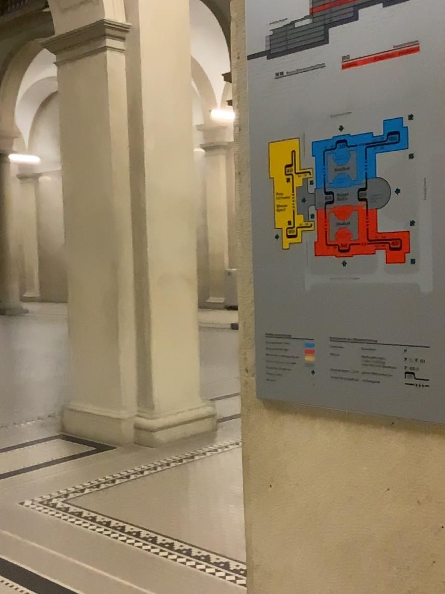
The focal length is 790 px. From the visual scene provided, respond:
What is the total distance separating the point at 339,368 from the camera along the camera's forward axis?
147 centimetres

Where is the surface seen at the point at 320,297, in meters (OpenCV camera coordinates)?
(0.18, 0.00, 1.49)

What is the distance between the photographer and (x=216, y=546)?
3.91 metres

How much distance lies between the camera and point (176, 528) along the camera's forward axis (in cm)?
415

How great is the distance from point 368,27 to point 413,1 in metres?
0.09

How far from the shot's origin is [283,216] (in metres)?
1.54

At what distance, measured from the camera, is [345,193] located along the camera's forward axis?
1437 millimetres

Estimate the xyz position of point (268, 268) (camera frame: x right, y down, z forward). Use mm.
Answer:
(91, -57, 1572)

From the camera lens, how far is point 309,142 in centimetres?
148

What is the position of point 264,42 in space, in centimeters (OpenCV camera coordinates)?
(8, -50, 155)

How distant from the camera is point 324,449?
5.01 feet

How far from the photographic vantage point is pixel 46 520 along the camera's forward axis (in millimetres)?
4280

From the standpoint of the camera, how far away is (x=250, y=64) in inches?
62.1
